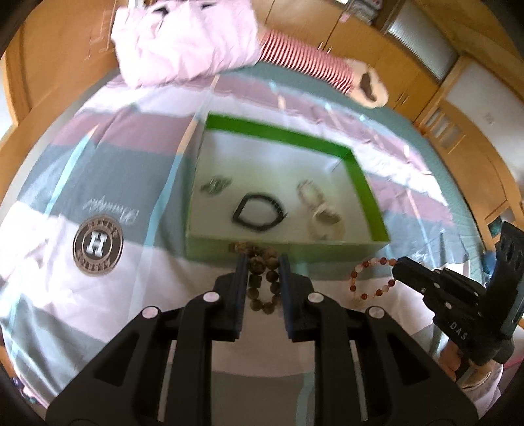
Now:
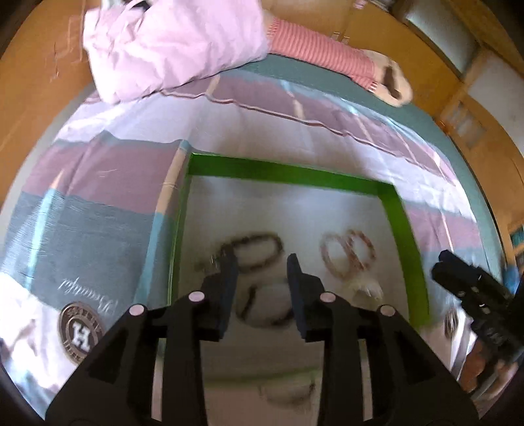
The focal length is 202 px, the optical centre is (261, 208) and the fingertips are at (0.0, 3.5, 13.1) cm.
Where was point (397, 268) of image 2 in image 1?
[358, 212]
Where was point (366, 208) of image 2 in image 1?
[333, 168]
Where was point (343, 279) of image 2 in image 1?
[312, 208]
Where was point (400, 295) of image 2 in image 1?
[361, 228]
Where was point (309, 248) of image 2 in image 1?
[288, 187]
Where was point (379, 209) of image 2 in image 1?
[342, 169]
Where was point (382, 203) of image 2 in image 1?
[344, 165]
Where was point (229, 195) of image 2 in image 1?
[231, 147]
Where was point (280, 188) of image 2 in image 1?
[269, 145]
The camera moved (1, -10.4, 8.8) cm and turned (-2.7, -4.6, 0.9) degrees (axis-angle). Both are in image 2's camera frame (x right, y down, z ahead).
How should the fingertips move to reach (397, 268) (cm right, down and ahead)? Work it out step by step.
Same point in image 1: (358, 212)
Lens distortion: too large to triangulate
Depth by eye ≈ 22.7 cm
Right of the camera ≈ 19.0 cm
Down from the camera ≈ 8.5 cm
Offset = (right, down, depth) - fingertips = (19.0, 8.5, 22.7) - (0.0, 3.5, 13.1) = (19.0, 5.0, 9.6) cm
Between the fingers? no
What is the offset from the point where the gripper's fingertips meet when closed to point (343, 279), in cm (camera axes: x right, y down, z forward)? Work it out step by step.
Same point in image 1: (312, 208)
Lens distortion: too large to triangulate
Depth by eye ≈ 23.2 cm
Right of the camera ≈ 10.4 cm
Down from the camera ≈ 9.0 cm
Offset = (right, down, depth) - fingertips = (10.4, 9.0, 23.2) - (0.0, 3.5, 13.1) = (10.4, 5.5, 10.1) cm
Between the fingers? no
